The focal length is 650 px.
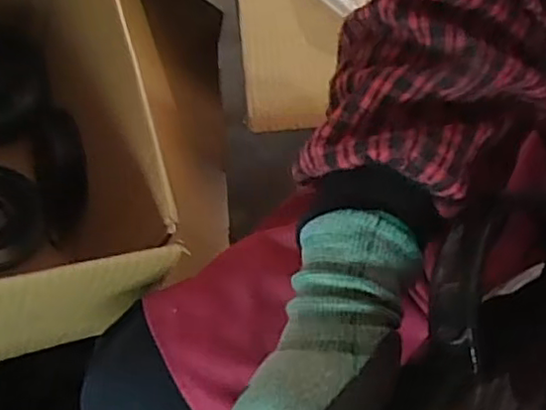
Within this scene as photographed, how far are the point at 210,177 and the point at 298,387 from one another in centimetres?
59.1

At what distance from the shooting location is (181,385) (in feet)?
1.41

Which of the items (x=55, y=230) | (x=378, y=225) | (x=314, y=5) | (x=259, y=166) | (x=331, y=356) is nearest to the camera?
(x=331, y=356)

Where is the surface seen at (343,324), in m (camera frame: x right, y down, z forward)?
(0.027, 0.046, 0.252)

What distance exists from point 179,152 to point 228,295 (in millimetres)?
340

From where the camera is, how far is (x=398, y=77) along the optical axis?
0.910 ft

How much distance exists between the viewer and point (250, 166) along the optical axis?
4.357 feet

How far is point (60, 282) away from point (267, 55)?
326 mm

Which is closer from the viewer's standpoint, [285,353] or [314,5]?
[285,353]

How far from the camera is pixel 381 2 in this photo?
29.0 centimetres

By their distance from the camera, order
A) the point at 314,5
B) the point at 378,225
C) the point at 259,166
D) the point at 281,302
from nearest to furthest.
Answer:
the point at 378,225
the point at 281,302
the point at 314,5
the point at 259,166

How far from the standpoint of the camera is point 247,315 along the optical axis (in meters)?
0.45

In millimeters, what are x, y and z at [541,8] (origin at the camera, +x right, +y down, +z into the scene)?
(123, -90, 296)

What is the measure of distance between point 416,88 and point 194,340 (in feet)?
0.80

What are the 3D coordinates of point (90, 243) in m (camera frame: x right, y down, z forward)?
(-0.214, 0.045, 0.762)

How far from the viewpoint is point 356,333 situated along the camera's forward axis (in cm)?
24.9

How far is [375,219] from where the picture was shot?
26.7cm

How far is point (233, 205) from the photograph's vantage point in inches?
52.43

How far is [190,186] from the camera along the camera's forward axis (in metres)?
0.79

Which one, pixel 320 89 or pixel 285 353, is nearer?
pixel 285 353

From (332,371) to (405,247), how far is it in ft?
0.22

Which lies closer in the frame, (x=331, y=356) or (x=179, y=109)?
(x=331, y=356)

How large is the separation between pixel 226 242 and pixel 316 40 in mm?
303
